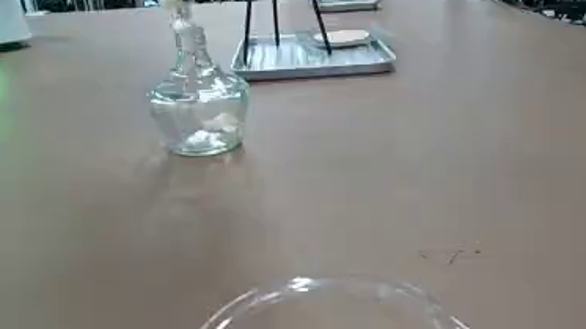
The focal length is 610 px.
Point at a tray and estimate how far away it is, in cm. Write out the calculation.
Location: (299, 59)
Edges: (234, 60), (391, 50)
Apparent size = sqrt((391 - 234)^2 + (60 - 50)^2) = 157 px
Actual size: about 20.4 cm
Depth = focal length * actual size / apparent size = 610 * 20.4 / 157 = 79.3 cm
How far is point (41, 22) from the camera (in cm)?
138.1
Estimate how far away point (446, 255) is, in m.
0.310
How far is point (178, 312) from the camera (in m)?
0.271
